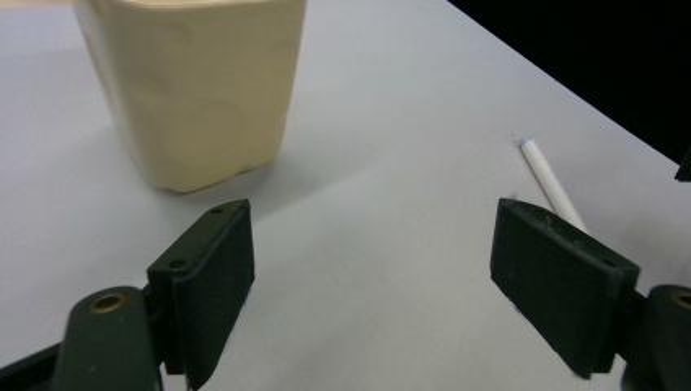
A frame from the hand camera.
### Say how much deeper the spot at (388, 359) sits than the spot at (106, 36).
5.2 centimeters

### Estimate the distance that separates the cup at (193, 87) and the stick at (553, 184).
27.1 centimeters

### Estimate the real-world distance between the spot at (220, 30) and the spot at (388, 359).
16.7 centimeters

